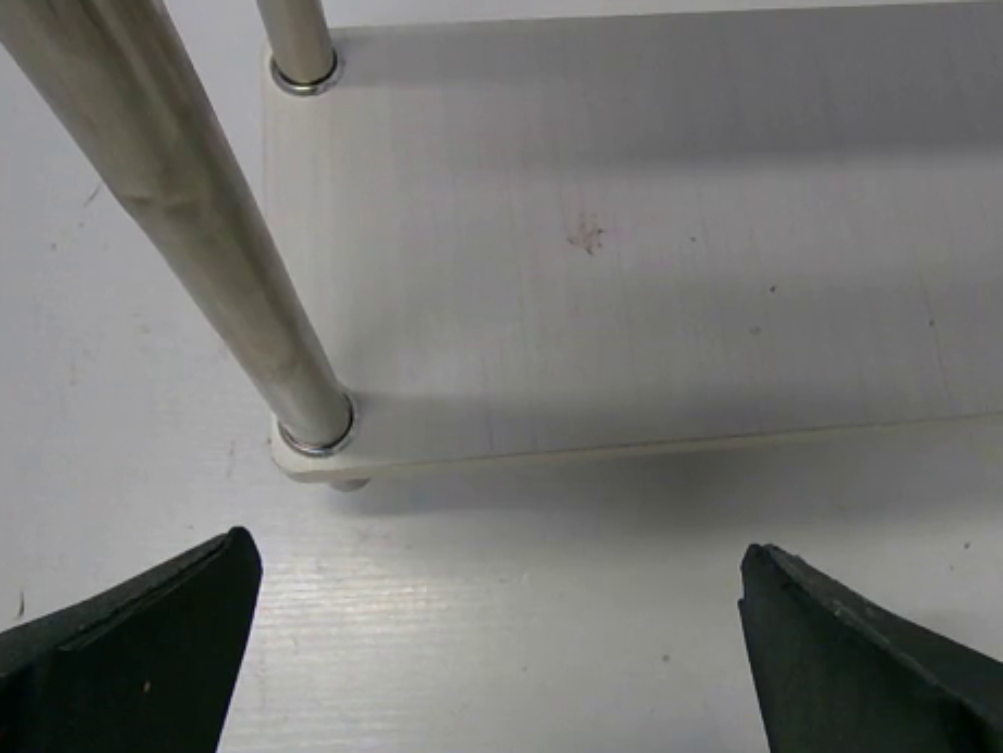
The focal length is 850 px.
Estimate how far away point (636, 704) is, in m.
0.364
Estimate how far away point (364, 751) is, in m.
0.353
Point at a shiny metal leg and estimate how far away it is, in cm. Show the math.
Pixel: (307, 48)
Edge pixels: (262, 16), (321, 0)
Span in pixels = sqrt((321 - 262)^2 + (16 - 0)^2) = 61 px
Physical span: about 2.3 cm
Depth = focal length * physical span / span in pixels = 850 * 2.3 / 61 = 32.0 cm
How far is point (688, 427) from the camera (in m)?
0.329
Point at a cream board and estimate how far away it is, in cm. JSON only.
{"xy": [612, 233], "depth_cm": 34.7}
